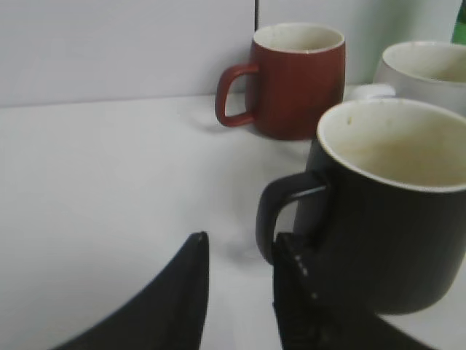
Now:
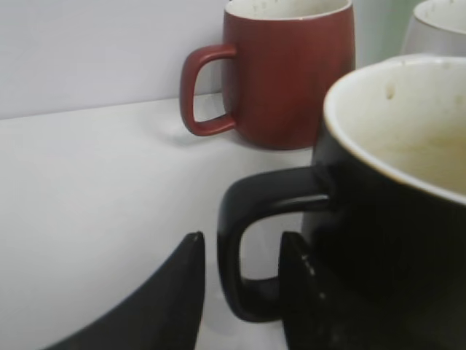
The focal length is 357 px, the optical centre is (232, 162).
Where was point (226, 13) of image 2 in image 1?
[253, 41]
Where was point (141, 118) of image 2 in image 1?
[181, 110]
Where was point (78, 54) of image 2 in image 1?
[136, 57]
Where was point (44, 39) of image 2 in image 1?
[112, 44]
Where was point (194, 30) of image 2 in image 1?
[225, 43]
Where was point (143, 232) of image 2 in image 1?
[190, 191]
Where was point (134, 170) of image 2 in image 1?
[180, 149]
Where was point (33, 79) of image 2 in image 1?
[99, 74]
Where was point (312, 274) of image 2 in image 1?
on the gripper
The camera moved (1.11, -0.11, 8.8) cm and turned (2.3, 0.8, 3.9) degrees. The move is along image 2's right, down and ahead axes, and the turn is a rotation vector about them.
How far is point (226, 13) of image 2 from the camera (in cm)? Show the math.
In image 1: (253, 41)
Lens distortion: small
With the camera's turn undone = (253, 41) rotated by (-2.3, -0.8, -3.9) degrees = (240, 56)
Shift in y = 56 - 13 = 43 px
Pixels from centre = 56 - 162 = -106 px
Depth = (focal length * move down - pixels from centre * move ahead) / shift = (357 * (-0.11) - (-106) * 8.8) / 43 = (-39.27 - (-932.8)) / 43 = 893.53 / 43 = 20.8 cm
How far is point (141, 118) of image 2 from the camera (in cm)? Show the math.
In image 1: (181, 110)
Lens distortion: small
With the camera's turn undone = (181, 110) rotated by (-2.3, -0.8, -3.9) degrees = (173, 128)
Shift in x = 173 - 141 = 32 px
Pixels from centre = 173 - 232 = -59 px
Depth = (focal length * move right - pixels from centre * move ahead) / shift = (357 * 1.11 - (-59) * 8.8) / 32 = (396.27 - (-519.2)) / 32 = 915.47 / 32 = 28.6 cm
